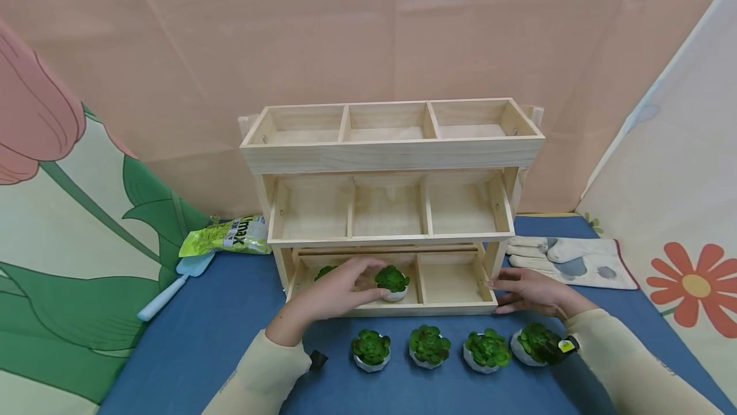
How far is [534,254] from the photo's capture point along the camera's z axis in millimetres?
628

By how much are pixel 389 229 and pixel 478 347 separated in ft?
0.847

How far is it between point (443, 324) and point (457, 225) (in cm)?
21.7

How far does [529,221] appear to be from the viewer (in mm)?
729

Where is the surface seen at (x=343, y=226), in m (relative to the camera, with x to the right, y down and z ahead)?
(-0.054, 0.039, 0.494)

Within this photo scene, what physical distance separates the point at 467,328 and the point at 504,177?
1.046 ft

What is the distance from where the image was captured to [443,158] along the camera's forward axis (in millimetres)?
380

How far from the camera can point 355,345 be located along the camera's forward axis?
0.455 m

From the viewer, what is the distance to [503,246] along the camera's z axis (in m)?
0.498

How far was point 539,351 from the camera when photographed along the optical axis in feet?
1.433

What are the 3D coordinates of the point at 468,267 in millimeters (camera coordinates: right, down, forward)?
(210, 147, 602)

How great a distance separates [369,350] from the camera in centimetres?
45.1

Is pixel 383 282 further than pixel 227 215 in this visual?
No

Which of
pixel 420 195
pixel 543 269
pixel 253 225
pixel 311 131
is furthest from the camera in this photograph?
pixel 253 225

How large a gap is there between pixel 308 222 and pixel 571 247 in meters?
0.608

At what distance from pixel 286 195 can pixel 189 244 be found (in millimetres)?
318

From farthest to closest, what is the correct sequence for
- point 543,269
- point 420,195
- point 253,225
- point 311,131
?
point 253,225 > point 543,269 > point 420,195 > point 311,131

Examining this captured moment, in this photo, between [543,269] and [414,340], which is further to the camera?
[543,269]

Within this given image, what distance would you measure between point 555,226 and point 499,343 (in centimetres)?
43.1

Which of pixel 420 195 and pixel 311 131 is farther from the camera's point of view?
pixel 420 195

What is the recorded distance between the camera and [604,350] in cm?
37.4

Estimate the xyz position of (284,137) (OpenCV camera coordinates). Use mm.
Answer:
(-151, -131, 465)

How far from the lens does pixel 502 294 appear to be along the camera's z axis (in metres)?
0.567
